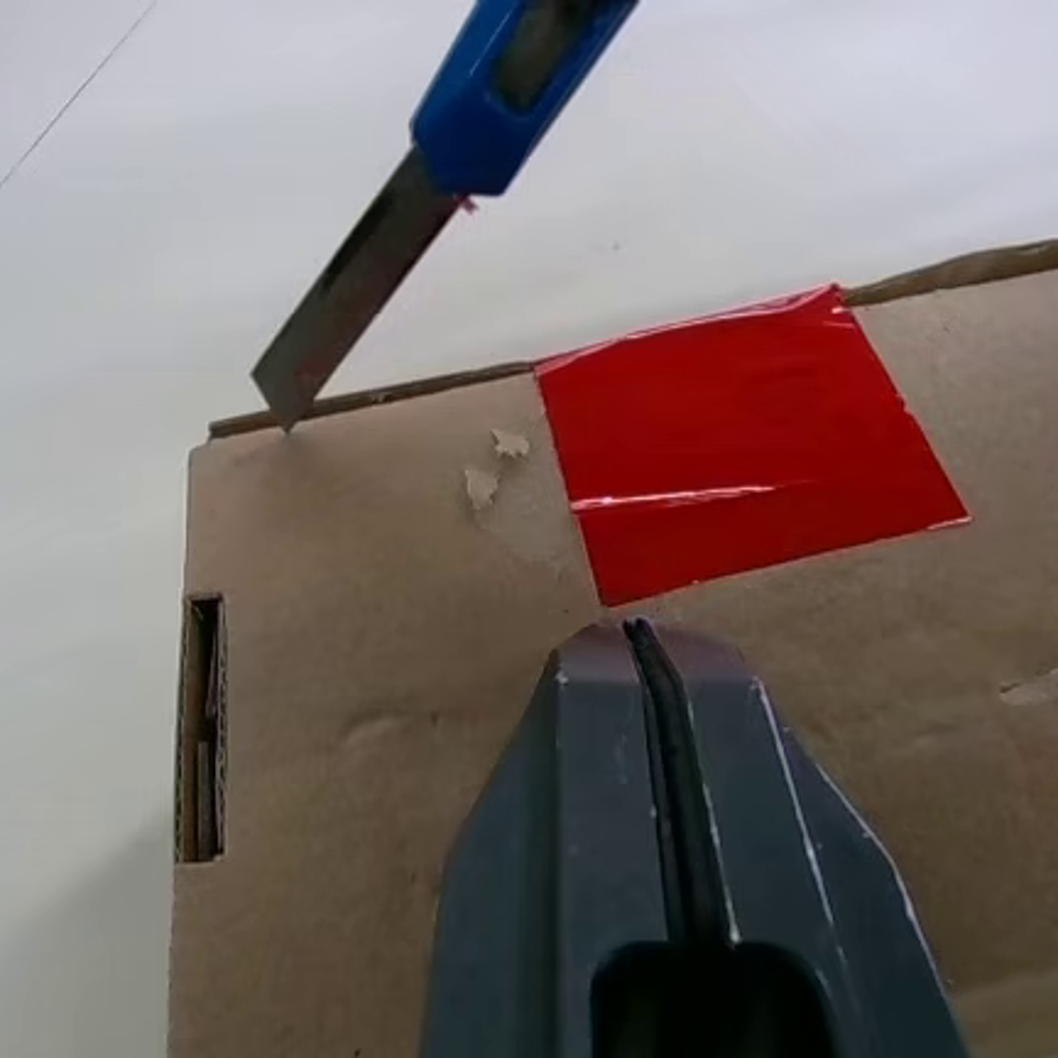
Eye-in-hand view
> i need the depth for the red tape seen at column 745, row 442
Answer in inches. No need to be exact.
~5 inches.
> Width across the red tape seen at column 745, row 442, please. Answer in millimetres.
~45 millimetres.
